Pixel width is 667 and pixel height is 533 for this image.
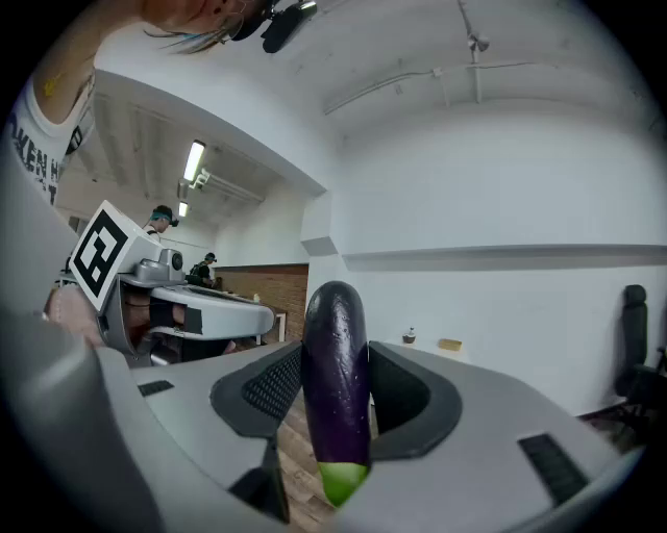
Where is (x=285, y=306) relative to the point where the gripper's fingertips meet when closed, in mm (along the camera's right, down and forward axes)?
(-796, 628, 2299)

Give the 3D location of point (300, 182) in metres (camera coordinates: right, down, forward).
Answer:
(-0.375, -0.891, 1.575)

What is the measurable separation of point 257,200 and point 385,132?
3.066 metres

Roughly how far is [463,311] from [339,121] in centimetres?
267.5

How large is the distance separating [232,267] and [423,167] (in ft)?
15.424

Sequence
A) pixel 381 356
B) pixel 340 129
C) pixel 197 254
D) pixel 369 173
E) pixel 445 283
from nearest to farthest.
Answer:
pixel 381 356 → pixel 445 283 → pixel 369 173 → pixel 340 129 → pixel 197 254

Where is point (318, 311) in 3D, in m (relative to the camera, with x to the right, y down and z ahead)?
(-0.012, 0.034, 0.110)

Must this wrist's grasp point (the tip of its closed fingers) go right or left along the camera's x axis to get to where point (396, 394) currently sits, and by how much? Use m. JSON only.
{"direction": "right", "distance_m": 0.042}

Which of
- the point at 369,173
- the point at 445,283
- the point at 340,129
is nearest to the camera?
the point at 445,283

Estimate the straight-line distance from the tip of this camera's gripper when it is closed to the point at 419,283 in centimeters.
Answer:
137.7

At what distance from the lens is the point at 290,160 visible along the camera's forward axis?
4.206 feet

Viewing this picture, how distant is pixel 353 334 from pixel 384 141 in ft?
7.087

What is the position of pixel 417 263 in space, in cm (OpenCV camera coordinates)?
(73.0, -0.3, 129.8)

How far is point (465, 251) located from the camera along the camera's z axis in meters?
1.056

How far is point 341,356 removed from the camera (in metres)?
0.090

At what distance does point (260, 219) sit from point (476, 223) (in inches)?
142.62

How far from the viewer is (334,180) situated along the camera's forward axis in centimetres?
175.1

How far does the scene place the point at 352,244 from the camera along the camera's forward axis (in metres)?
1.565

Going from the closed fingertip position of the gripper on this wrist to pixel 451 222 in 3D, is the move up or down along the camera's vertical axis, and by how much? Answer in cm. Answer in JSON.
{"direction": "up", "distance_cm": 38.2}

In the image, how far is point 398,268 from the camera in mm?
1399

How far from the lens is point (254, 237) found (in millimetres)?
3193

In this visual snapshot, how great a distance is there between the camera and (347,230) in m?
1.628

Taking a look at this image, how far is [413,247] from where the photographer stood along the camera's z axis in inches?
47.34

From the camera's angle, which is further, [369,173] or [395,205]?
[369,173]

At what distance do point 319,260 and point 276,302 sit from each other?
133.1cm

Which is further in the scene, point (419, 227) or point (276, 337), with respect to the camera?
point (276, 337)

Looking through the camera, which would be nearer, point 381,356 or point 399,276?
point 381,356
